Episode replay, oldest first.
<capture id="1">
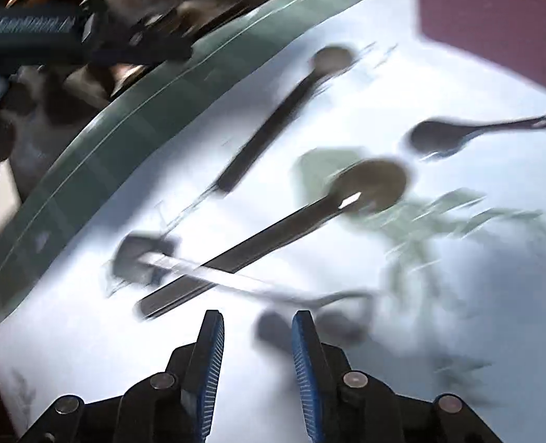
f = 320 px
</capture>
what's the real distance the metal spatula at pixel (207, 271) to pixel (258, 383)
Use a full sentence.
The vector from the metal spatula at pixel (207, 271) to pixel (258, 383) has a length of 6.3 cm.
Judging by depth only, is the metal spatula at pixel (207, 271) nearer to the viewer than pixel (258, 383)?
no
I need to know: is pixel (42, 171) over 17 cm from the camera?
yes
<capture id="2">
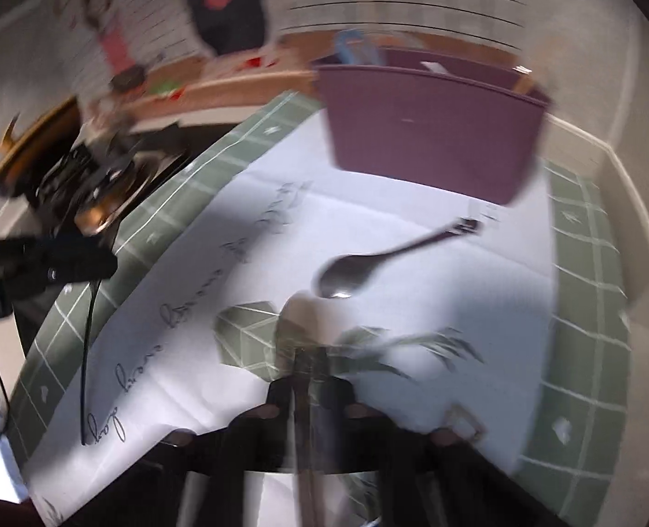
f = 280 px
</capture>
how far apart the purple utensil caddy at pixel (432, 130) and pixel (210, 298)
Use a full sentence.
A string stretched from the purple utensil caddy at pixel (432, 130) to pixel (210, 298) would measure 20.8 cm.
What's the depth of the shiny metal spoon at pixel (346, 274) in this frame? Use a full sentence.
The shiny metal spoon at pixel (346, 274) is at a depth of 18.7 cm.
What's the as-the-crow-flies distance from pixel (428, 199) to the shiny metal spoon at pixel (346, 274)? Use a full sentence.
The real-world distance between pixel (428, 199) and the shiny metal spoon at pixel (346, 274) is approximately 10.2 cm.
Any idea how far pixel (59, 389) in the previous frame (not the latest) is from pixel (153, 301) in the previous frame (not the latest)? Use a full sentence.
A string stretched from pixel (59, 389) in the previous frame (not the latest) to pixel (153, 301) in the previous frame (not the latest) would measure 8.9 cm.
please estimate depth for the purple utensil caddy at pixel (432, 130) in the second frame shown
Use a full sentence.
The purple utensil caddy at pixel (432, 130) in the second frame shown is at a depth of 19.0 cm.
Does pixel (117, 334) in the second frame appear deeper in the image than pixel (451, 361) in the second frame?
yes
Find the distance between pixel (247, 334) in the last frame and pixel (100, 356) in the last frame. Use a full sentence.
Going straight from pixel (247, 334) in the last frame to pixel (100, 356) in the last frame covers 13.4 cm.
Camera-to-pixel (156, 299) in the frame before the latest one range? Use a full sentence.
Seen from the camera, pixel (156, 299) in the frame before the latest one lies at a depth of 16.1 cm.
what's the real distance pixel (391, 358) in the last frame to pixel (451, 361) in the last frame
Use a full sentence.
As the crow flies, pixel (391, 358) in the last frame to pixel (451, 361) in the last frame is 3.6 cm.
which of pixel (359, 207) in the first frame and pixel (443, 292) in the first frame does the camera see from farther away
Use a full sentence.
Checking pixel (359, 207) in the first frame against pixel (443, 292) in the first frame, the farther from the camera turns out to be pixel (359, 207) in the first frame.
